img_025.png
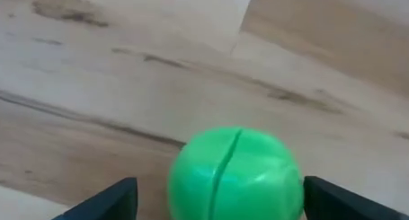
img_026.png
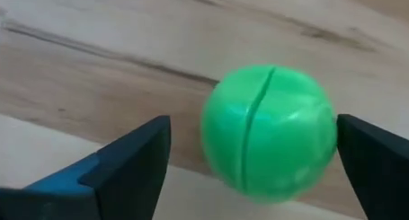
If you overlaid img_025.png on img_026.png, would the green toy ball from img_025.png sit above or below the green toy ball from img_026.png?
below

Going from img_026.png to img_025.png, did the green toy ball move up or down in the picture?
down

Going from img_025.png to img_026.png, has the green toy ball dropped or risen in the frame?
risen

